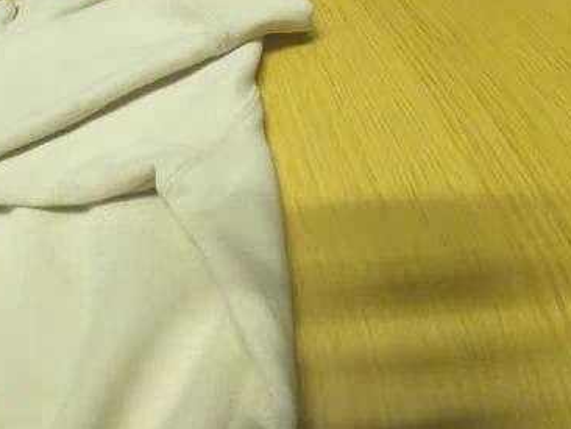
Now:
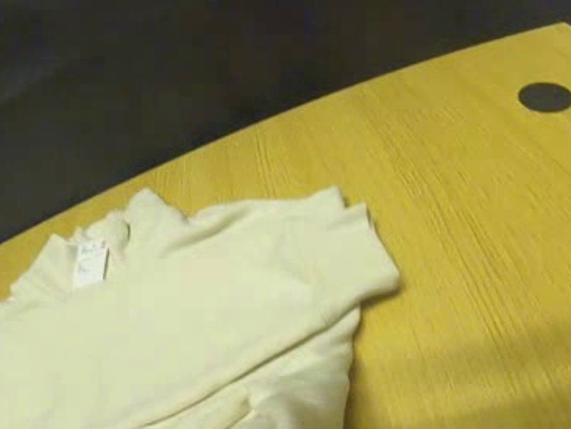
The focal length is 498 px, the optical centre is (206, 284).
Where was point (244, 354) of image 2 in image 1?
[113, 83]
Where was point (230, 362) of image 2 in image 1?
[94, 91]
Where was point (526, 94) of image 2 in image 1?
out of view
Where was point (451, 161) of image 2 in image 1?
out of view
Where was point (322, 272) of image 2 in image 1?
[219, 9]
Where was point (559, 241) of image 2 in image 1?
[500, 24]
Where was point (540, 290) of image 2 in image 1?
[480, 55]
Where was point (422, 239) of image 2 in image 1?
[342, 5]
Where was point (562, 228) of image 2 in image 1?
[504, 17]
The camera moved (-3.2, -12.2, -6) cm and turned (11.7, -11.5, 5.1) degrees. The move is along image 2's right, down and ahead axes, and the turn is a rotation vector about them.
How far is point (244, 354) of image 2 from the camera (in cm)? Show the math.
In image 1: (113, 83)
Lens distortion: too large to triangulate
Depth by eye ≈ 33.6 cm
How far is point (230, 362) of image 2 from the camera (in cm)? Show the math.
In image 1: (94, 91)
Lens distortion: too large to triangulate
Depth by eye ≈ 33.6 cm
